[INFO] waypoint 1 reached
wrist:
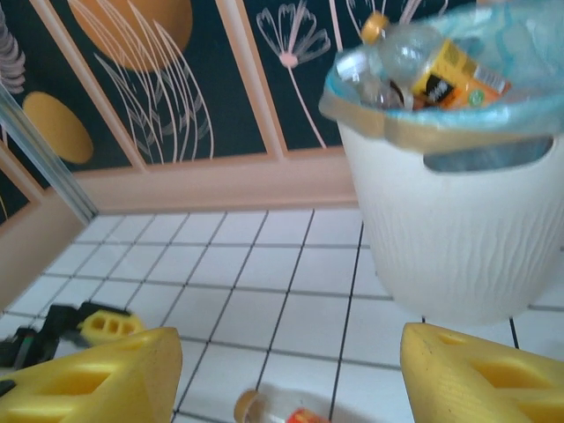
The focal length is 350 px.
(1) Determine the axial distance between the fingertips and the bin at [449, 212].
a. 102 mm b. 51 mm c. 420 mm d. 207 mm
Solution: d
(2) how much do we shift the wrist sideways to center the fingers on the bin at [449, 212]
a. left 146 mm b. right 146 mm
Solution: b
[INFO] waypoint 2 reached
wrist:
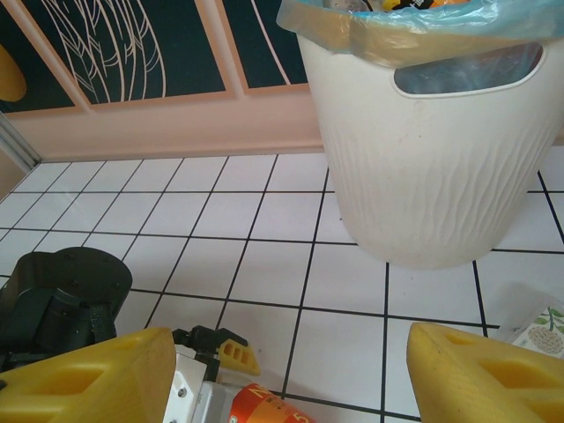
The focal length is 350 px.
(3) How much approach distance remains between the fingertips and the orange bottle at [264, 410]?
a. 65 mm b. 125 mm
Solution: b
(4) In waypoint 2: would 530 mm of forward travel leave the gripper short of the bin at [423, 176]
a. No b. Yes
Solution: a
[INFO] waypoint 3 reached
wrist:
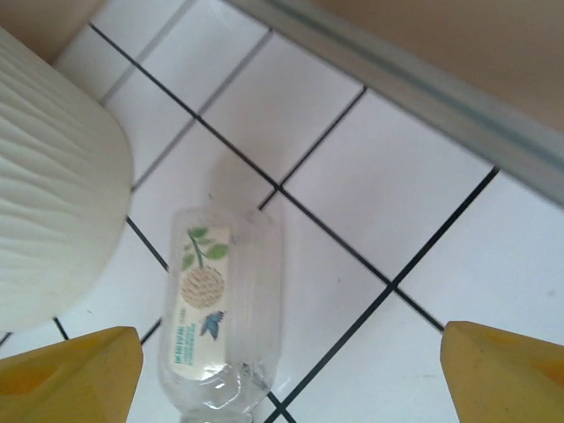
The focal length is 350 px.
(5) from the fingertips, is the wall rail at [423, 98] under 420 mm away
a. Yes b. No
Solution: a
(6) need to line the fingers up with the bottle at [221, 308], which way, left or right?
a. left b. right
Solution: a
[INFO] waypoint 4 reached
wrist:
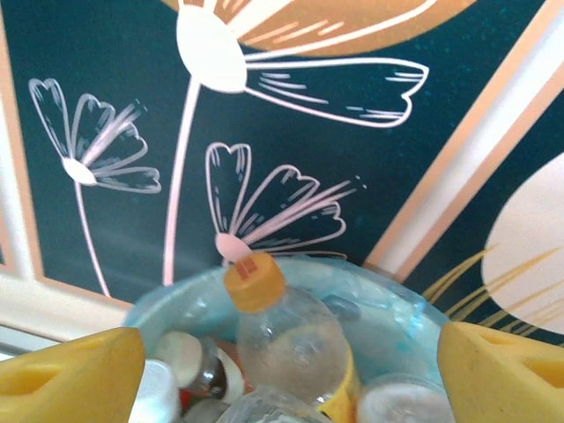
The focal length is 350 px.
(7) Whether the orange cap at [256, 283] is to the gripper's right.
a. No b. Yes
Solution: a
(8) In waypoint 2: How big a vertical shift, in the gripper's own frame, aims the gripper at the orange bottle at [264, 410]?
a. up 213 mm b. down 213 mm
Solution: b
